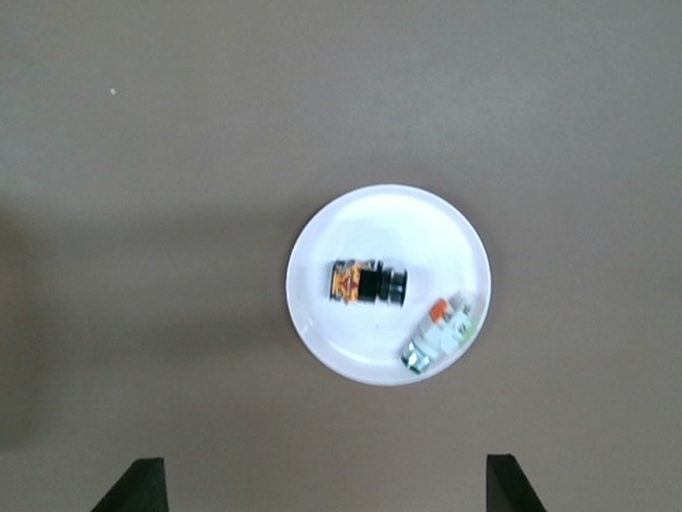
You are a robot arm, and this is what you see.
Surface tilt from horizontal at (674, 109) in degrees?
0
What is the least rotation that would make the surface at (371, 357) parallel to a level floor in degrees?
17
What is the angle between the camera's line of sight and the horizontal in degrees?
80
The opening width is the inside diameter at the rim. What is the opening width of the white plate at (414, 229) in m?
0.18
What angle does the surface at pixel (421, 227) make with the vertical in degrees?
86
